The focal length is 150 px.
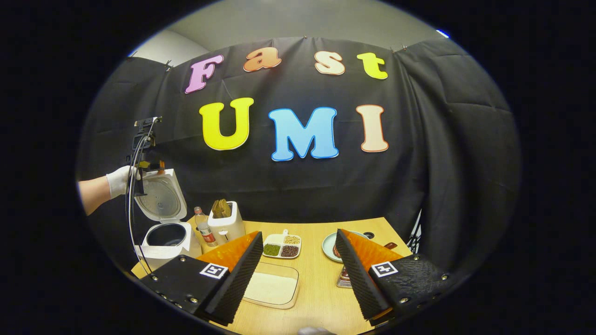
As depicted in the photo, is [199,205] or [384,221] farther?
[199,205]

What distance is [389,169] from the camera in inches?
29.30

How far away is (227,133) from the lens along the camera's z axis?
0.696m

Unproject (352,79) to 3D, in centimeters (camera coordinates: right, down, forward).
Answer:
(30.7, -59.1, 66.2)

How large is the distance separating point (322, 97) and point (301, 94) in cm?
11.4

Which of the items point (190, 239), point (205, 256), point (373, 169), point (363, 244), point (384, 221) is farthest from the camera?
point (373, 169)

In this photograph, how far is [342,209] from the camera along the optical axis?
78.4 cm

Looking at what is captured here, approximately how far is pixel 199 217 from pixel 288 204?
1.500 ft

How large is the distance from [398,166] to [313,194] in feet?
1.757

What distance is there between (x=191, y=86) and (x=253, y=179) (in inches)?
32.22

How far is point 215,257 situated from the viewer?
0.080m

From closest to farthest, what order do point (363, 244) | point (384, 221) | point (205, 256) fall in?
point (205, 256)
point (363, 244)
point (384, 221)

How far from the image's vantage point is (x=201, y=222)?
1.511ft

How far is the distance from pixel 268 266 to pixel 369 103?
957 millimetres

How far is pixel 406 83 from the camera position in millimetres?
636

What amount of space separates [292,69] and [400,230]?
4.187 ft

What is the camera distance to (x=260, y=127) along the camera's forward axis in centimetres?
69.9

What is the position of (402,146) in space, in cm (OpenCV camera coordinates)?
(61.1, -16.3, 72.3)

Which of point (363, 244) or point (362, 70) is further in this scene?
point (362, 70)

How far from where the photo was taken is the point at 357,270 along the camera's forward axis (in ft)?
0.238

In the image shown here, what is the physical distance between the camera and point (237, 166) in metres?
0.730

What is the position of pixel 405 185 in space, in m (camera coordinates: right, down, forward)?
(0.620, 0.097, 0.703)

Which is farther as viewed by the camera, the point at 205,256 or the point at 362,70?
the point at 362,70
